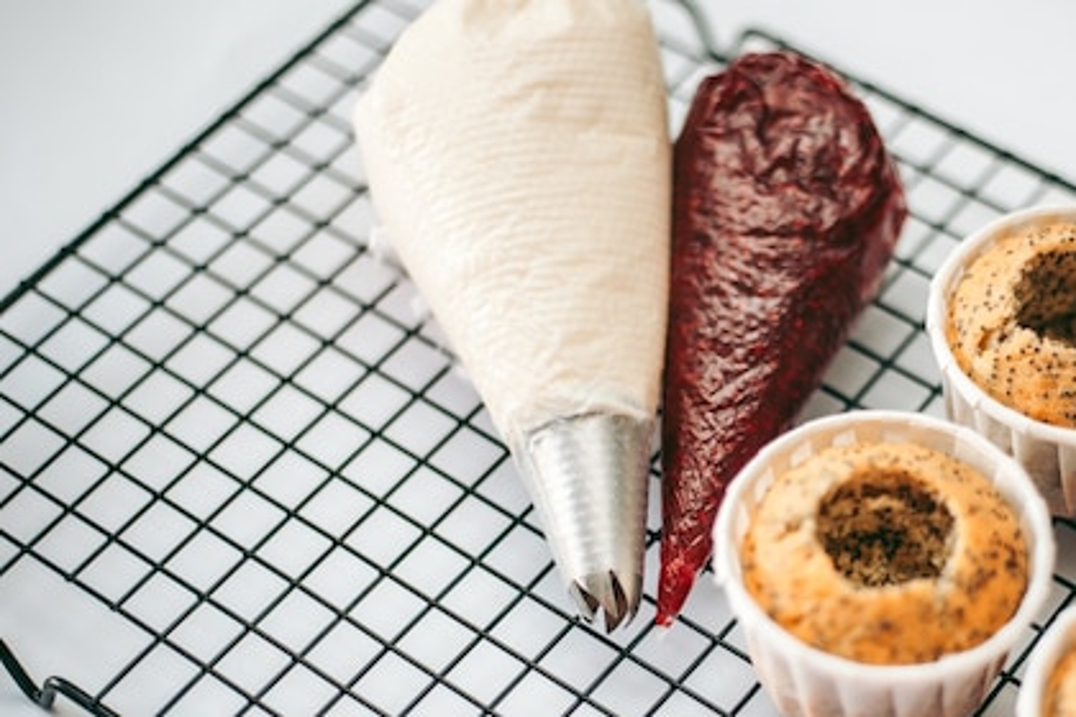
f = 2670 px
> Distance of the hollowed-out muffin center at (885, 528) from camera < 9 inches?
No.
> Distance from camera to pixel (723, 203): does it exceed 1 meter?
No.
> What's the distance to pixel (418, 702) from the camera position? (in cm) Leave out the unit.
59.6
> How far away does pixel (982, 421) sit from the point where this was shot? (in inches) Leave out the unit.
23.4
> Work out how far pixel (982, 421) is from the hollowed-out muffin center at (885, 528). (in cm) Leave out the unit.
4.4
